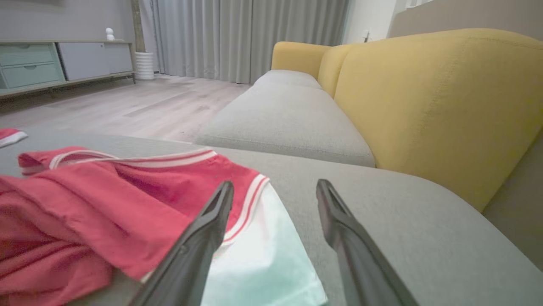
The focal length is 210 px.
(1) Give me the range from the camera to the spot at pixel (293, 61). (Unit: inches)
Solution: 100.0
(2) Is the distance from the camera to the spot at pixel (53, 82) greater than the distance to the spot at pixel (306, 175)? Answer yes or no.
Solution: yes
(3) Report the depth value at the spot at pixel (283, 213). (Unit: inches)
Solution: 8.1
